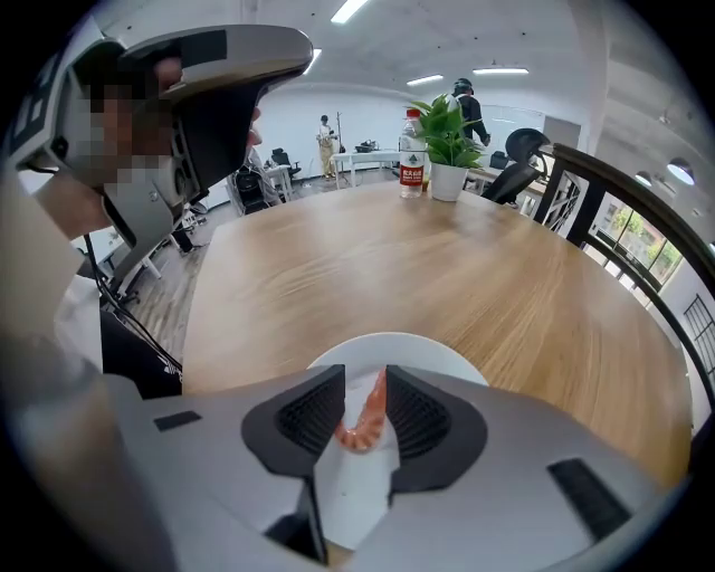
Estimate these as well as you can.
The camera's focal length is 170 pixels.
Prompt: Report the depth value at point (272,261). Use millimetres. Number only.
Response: 244

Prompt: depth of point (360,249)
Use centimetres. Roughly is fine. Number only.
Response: 26

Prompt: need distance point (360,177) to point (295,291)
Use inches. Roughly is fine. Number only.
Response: 202

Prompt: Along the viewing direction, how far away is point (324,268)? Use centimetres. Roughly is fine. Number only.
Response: 23

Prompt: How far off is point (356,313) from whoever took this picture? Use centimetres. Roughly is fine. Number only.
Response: 17

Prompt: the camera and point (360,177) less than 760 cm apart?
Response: yes

